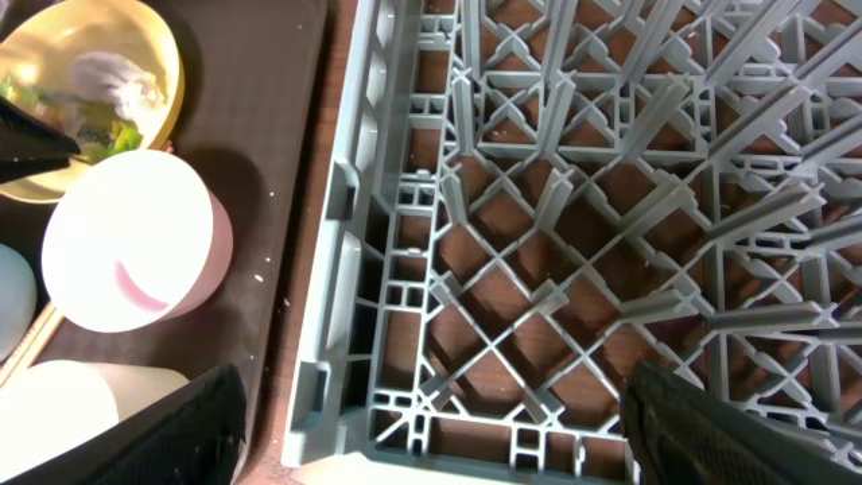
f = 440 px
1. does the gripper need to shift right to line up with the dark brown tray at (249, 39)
No.
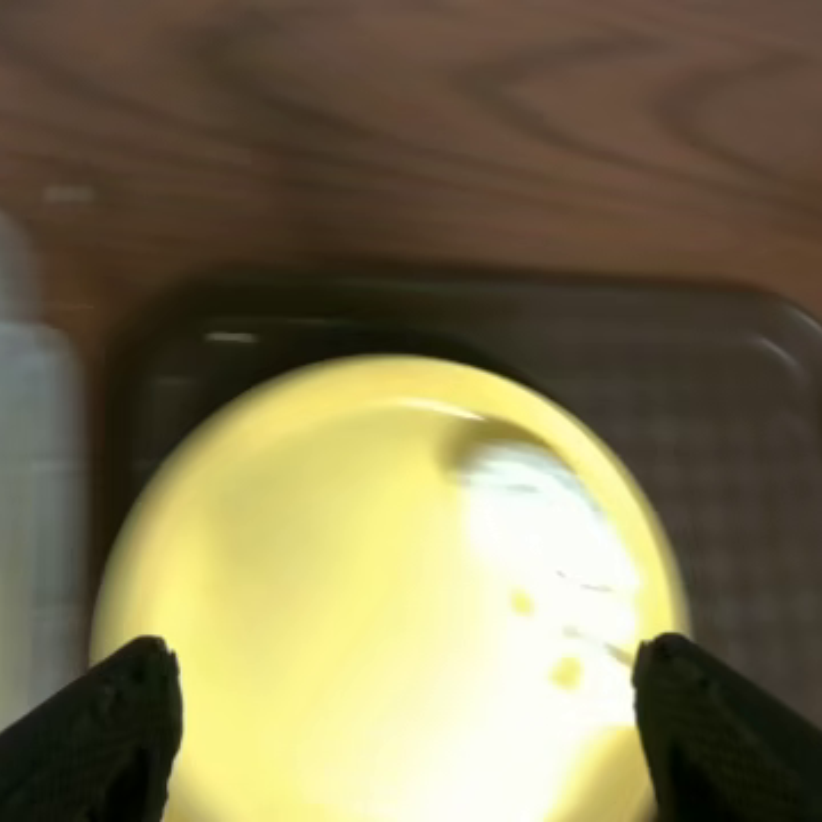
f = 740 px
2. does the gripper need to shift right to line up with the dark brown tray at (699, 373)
Yes.
